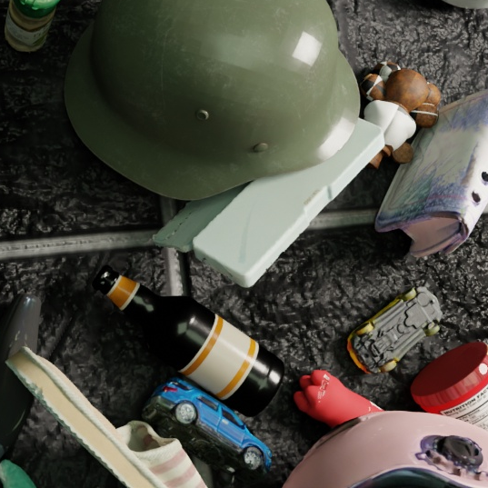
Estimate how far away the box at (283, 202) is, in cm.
74.8
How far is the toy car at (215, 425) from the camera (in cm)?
71.6
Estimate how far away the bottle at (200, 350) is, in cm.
72.6
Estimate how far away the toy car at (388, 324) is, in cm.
80.7
